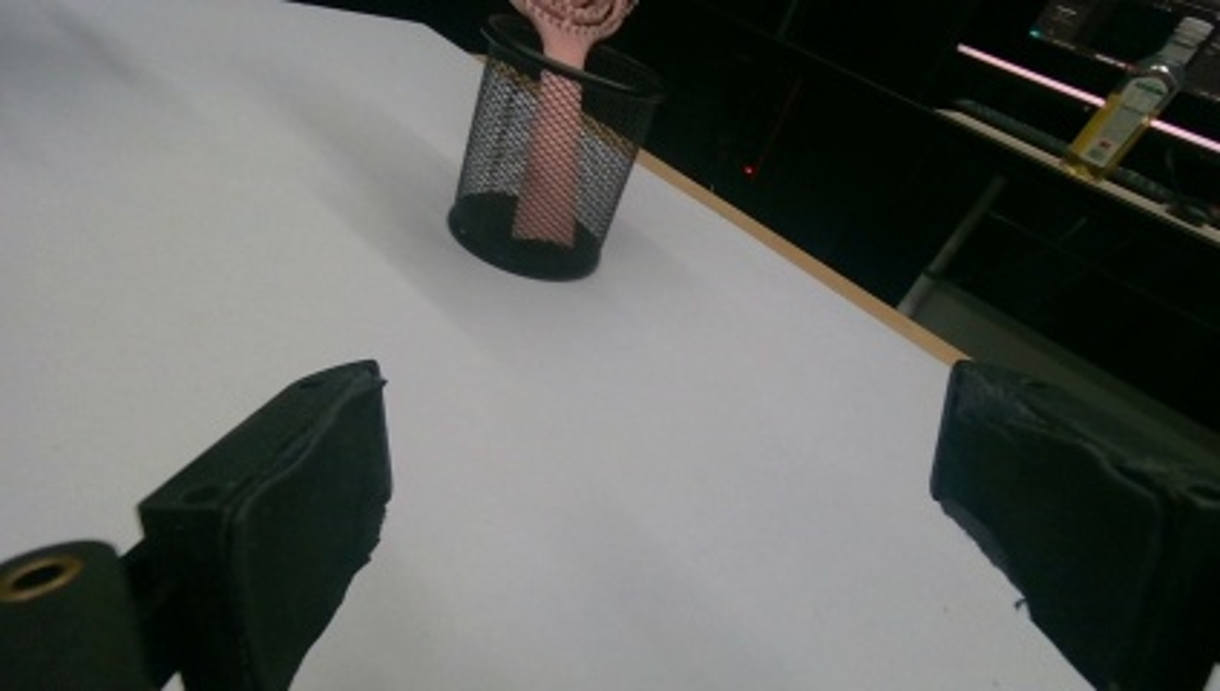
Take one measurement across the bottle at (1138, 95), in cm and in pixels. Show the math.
Physical span ≈ 7.1 cm
Edges: (1123, 83), (1158, 112)
Span in pixels = sqrt((1158 - 1123)^2 + (112 - 83)^2) = 45 px
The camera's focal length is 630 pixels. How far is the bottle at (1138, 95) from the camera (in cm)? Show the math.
Depth = focal length * physical span / span in pixels = 630 * 7.1 / 45 = 99.4 cm
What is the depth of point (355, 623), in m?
0.15
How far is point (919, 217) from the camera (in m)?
1.58
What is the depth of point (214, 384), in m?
0.19
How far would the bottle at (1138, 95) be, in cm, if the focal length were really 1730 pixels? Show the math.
Depth = focal length * physical span / span in pixels = 1730 * 7.1 / 45 = 273.0 cm
